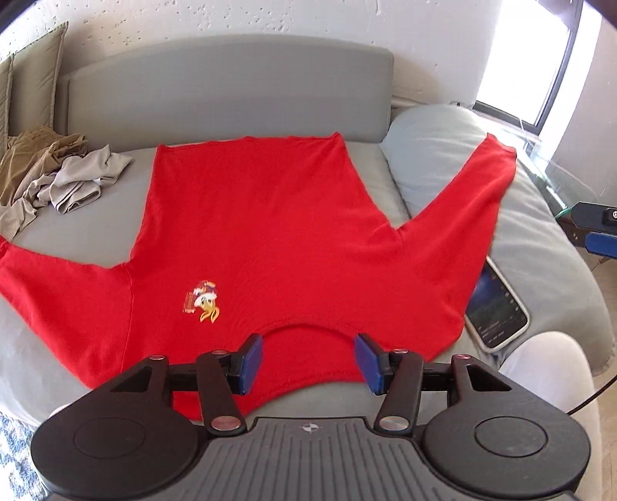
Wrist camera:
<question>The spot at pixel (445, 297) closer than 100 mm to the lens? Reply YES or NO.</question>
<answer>NO</answer>
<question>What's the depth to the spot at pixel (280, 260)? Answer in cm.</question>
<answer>It's about 34 cm away.</answer>
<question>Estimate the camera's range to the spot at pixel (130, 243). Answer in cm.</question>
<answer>Maybe 34 cm.</answer>
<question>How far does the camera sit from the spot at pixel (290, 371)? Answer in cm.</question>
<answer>Around 24 cm.</answer>
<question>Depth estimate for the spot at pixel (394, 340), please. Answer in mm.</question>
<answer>Close to 265 mm.</answer>
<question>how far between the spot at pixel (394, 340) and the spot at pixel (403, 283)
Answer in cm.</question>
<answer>I'd say 8 cm.</answer>
